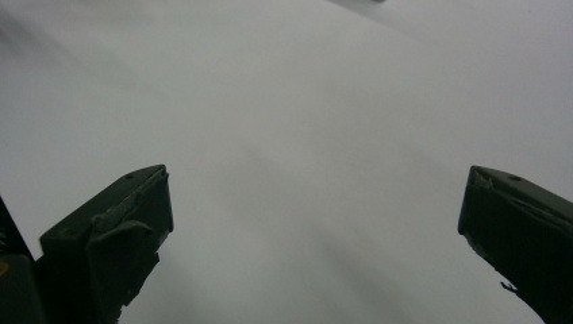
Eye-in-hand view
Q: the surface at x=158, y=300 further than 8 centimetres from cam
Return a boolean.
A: True
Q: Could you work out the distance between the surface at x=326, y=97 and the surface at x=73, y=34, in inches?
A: Approximately 9.9 inches
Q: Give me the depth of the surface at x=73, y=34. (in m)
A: Approximately 0.276 metres
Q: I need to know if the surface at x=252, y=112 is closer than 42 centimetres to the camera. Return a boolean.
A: True
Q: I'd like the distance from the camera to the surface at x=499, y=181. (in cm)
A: Approximately 7.5 centimetres
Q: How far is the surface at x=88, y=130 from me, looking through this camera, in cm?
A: Approximately 21.8 centimetres
